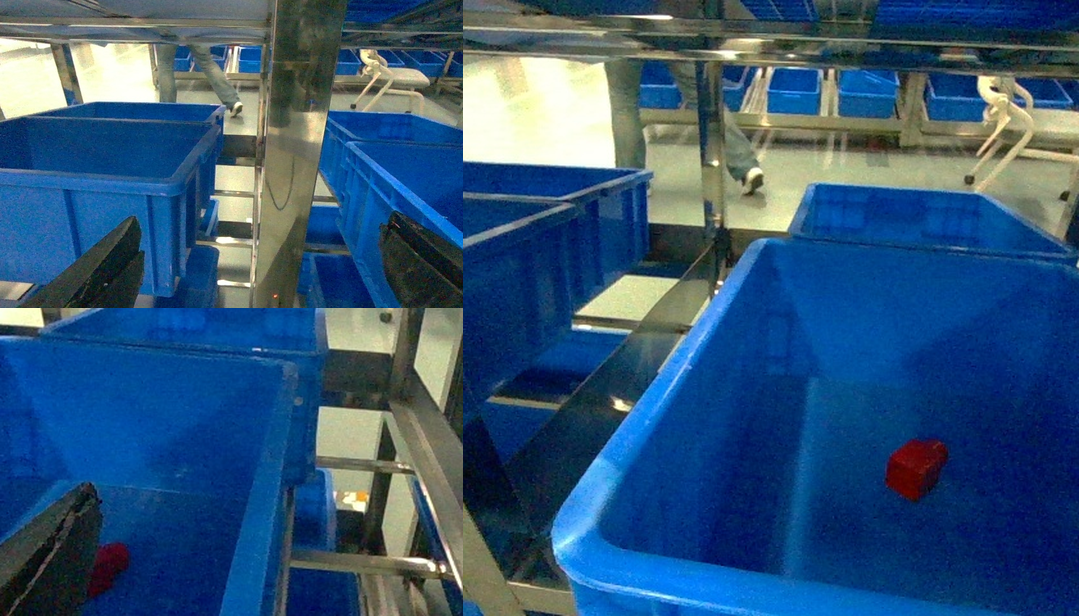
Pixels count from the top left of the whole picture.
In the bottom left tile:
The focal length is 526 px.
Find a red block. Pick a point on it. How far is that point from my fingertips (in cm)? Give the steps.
Where the fingertips would meet: pixel (317, 506), depth ~ 10.1 cm
Red block: pixel (107, 569), depth ~ 43.4 cm
Ahead = object depth - fingertip depth = 43.4 - 10.1 = 33.3 cm
Right of the fingertips ~ -14.3 cm
Down from the fingertips ~ 12.8 cm
Total distance = sqrt(ahead**2 + right**2 + down**2) = sqrt(33.3**2 + (-14.3)**2 + 12.8**2) = 38.4 cm
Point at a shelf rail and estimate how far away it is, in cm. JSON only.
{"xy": [459, 494], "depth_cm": 63.7}
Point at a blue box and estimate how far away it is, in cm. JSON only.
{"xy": [262, 494], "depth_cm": 28.7}
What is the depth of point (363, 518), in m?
1.216
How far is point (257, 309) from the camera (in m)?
0.988
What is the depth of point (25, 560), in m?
0.076
